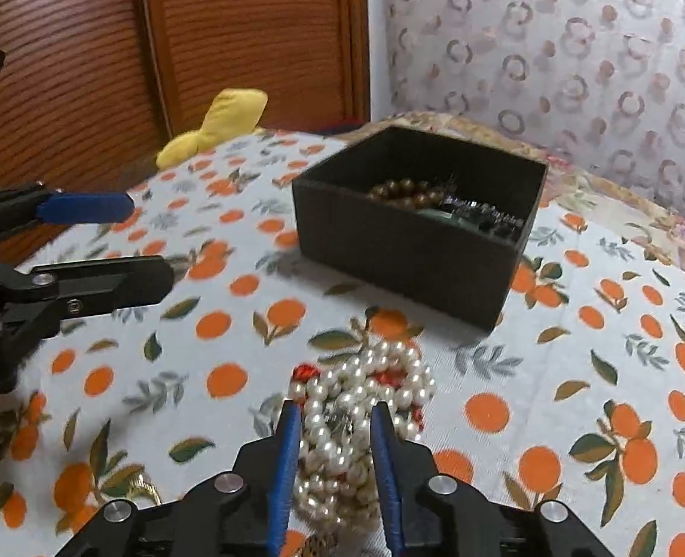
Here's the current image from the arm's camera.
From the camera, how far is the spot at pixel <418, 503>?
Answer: 68 mm
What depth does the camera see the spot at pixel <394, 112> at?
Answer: 2196 mm
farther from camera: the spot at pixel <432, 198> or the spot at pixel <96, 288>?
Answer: The spot at pixel <432, 198>
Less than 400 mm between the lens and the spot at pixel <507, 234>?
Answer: Yep
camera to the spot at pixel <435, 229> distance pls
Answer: 167 mm
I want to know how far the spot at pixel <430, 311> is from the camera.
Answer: 198 mm
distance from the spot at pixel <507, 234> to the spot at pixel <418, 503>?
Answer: 202 mm
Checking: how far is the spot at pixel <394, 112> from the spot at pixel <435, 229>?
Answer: 2304 mm
